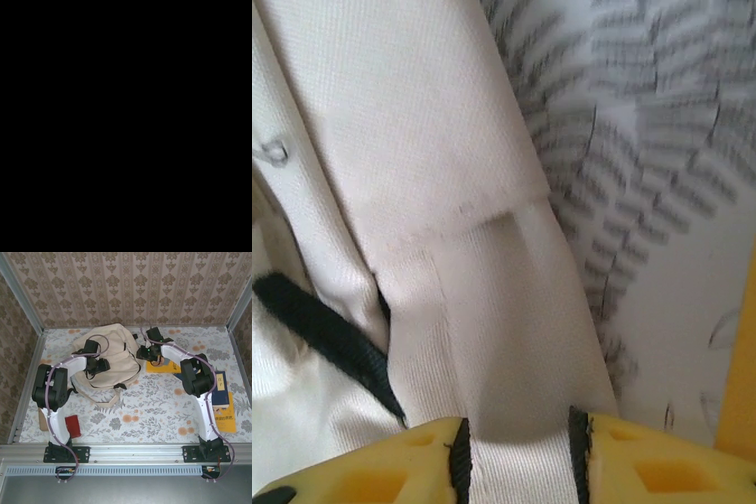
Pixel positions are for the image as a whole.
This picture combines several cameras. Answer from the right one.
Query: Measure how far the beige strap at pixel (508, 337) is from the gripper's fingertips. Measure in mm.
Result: 25
